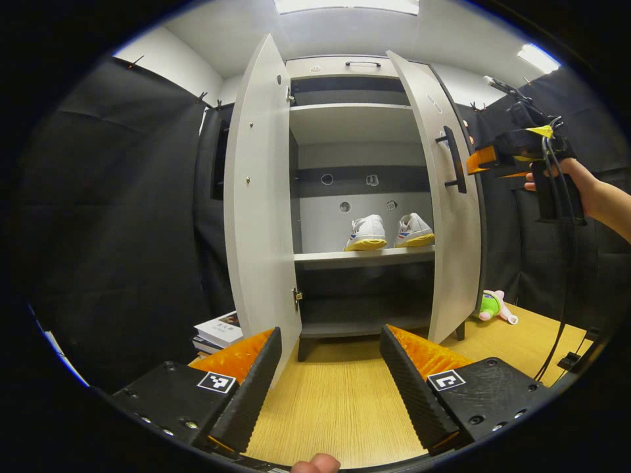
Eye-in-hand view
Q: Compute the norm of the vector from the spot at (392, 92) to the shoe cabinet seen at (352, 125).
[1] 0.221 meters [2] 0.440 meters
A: [1] 0.221 meters
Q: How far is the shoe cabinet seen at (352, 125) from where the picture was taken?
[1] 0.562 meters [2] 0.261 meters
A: [1] 0.562 meters
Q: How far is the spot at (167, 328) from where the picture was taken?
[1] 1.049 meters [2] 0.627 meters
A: [2] 0.627 meters
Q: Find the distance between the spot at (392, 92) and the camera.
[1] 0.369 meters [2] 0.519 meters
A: [2] 0.519 meters
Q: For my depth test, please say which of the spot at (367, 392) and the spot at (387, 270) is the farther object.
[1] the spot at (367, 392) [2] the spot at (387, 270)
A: [2] the spot at (387, 270)
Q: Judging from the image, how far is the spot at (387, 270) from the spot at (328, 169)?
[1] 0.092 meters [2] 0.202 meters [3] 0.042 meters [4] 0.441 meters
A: [4] 0.441 meters
